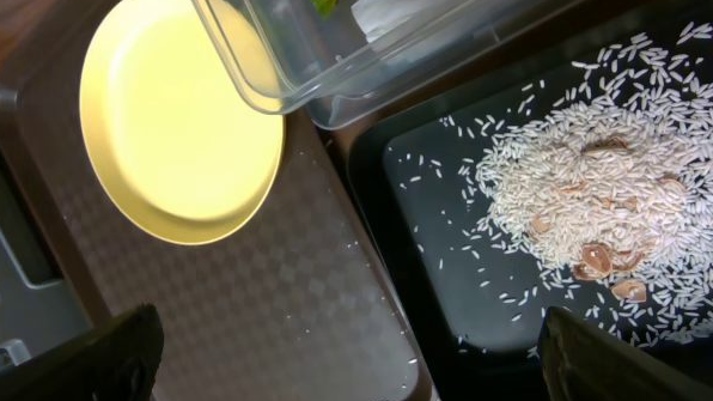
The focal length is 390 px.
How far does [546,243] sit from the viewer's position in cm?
22.9

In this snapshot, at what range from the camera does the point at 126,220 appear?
338mm

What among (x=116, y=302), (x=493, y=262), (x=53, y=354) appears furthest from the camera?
(x=116, y=302)

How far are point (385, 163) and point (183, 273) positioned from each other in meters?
0.20

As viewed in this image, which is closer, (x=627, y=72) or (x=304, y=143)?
(x=627, y=72)

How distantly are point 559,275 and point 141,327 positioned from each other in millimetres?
222

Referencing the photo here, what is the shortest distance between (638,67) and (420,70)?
0.11 meters

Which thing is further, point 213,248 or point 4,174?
point 4,174

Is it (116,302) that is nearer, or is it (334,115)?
(334,115)

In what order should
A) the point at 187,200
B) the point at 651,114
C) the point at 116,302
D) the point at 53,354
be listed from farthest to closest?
the point at 116,302, the point at 187,200, the point at 651,114, the point at 53,354

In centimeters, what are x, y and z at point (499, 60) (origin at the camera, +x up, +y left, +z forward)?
(7.9, -8.0, 21.9)

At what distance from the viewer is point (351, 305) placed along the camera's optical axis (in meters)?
0.28

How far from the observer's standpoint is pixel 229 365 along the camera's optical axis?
33.1 cm

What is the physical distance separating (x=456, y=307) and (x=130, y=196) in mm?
270

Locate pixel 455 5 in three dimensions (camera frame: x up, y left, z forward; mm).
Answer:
(98, -50, 195)

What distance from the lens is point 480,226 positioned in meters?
0.24

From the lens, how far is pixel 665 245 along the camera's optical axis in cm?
20.9

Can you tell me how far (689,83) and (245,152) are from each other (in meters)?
0.26

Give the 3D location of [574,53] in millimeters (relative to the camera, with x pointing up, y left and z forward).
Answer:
(78, -116, 207)

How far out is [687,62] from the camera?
0.19 metres

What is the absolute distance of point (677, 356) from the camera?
8.64 inches

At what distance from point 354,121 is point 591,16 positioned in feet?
0.46

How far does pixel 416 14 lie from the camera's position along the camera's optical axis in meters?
0.20
